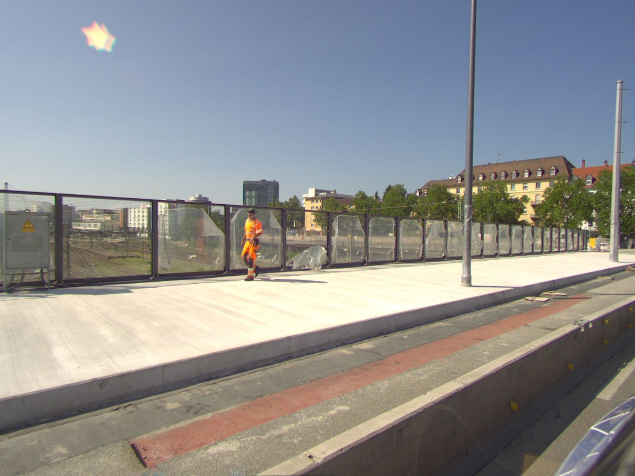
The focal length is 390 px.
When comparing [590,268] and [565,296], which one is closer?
[565,296]

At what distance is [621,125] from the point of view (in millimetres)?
22921

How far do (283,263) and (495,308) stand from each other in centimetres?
571

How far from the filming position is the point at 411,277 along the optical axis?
1127cm

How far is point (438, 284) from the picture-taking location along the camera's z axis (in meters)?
10.3

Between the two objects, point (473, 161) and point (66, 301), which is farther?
point (473, 161)

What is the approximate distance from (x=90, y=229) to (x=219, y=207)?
3.24m

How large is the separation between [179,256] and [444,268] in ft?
30.3

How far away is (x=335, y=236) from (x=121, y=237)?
703 centimetres

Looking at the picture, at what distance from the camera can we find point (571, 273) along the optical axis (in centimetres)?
1465

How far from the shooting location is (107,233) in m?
8.28

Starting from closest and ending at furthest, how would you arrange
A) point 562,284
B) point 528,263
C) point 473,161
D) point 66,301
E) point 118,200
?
1. point 66,301
2. point 118,200
3. point 473,161
4. point 562,284
5. point 528,263

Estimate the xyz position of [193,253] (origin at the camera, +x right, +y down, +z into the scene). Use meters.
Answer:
(-3.17, 0.37, 9.82)

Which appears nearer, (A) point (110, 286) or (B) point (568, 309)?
(A) point (110, 286)

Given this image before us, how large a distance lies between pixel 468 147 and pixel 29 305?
999 cm

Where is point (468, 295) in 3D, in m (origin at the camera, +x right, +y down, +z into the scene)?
(3.29, 1.20, 8.94)

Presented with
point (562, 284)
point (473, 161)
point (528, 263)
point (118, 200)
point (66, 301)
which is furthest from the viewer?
point (528, 263)

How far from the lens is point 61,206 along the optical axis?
7.58 m

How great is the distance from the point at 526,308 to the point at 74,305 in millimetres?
8960

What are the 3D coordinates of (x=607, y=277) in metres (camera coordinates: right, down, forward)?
(11.24, 1.46, 16.34)

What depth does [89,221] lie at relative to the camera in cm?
814

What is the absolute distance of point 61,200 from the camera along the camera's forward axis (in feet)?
24.8

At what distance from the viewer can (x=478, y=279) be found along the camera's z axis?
1160 centimetres
